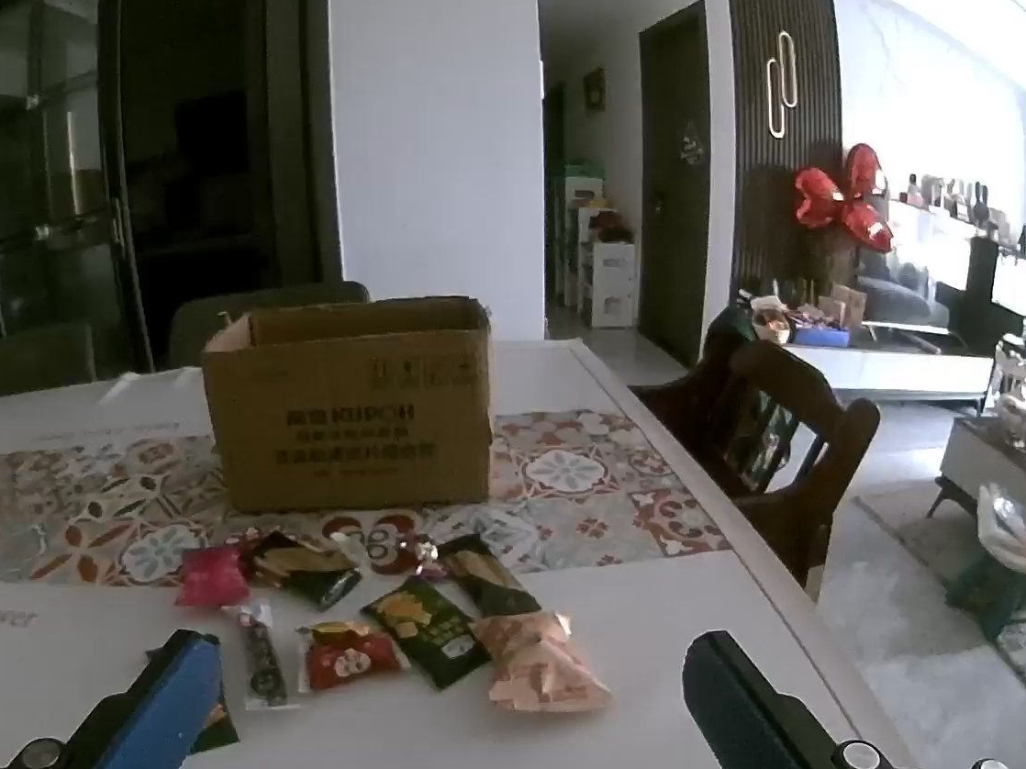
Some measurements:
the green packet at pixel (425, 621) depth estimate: 0.343 m.
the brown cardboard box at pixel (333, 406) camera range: 0.429 m.
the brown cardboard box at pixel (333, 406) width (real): 0.224 m.
